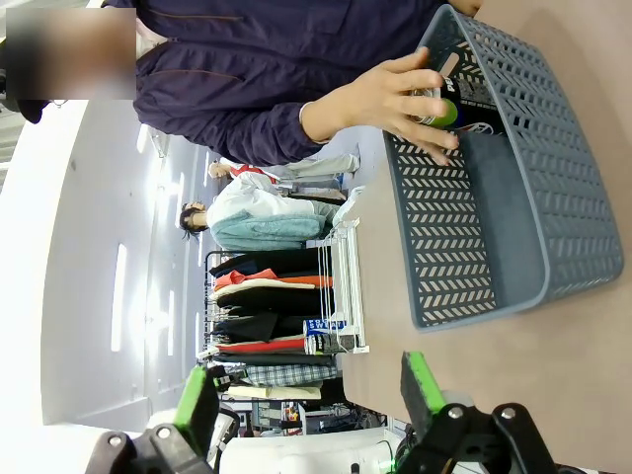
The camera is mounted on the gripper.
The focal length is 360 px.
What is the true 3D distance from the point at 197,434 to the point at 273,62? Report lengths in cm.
57.2
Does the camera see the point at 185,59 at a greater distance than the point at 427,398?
yes
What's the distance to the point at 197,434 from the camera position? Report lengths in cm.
10.2
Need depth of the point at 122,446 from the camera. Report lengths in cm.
7.6
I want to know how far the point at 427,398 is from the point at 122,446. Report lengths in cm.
9.2
